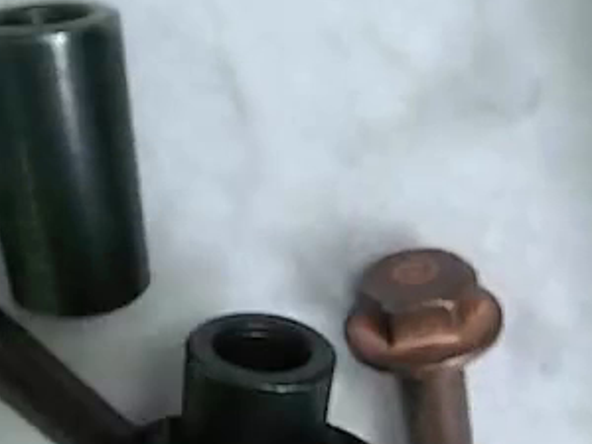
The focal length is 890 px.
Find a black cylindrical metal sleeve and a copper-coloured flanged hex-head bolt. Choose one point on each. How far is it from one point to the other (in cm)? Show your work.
Black cylindrical metal sleeve: pixel (44, 62), depth ≈ 10.1 cm
Copper-coloured flanged hex-head bolt: pixel (425, 318), depth ≈ 11.8 cm
Offset across the image ≈ 5.4 cm
Depth offset = 11.8 - 10.1 = 1.7 cm
Straight-line distance = √(offset across the image² + depth offset²) = √(5.4² + 1.7²) = 5.7 cm
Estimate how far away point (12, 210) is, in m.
0.111
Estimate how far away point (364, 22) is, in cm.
11.1
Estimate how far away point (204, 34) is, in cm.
11.2
